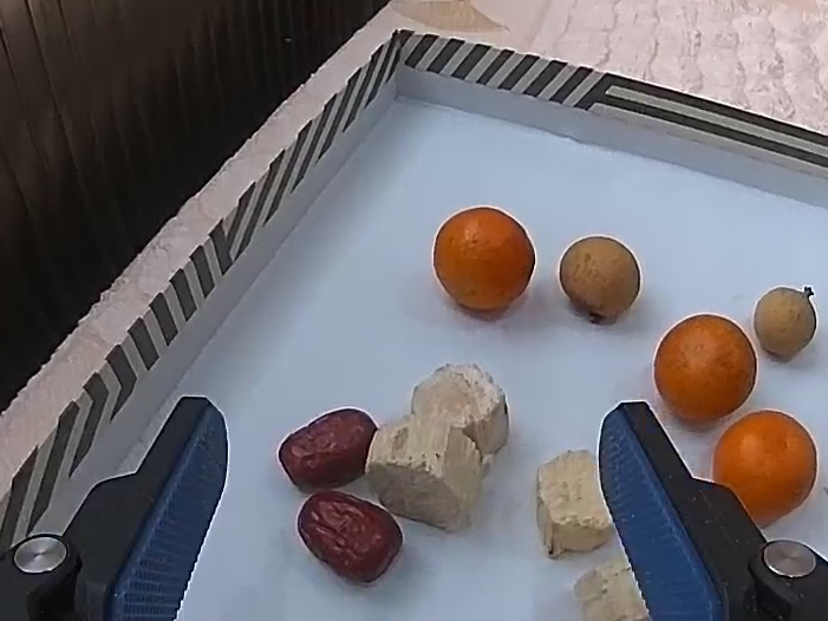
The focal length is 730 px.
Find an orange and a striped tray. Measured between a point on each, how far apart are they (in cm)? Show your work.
Orange: pixel (481, 250), depth ≈ 22.7 cm
Striped tray: pixel (573, 149), depth ≈ 31.5 cm
Gap across the image ≈ 6.6 cm
Depth gap = 31.5 − 22.7 = 8.8 cm
Distance = √(gap across the image² + depth gap²) = √(6.6² + 8.8²) = 11.0 cm
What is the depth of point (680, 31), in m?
0.408
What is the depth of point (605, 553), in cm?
18.3
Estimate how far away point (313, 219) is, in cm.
27.9
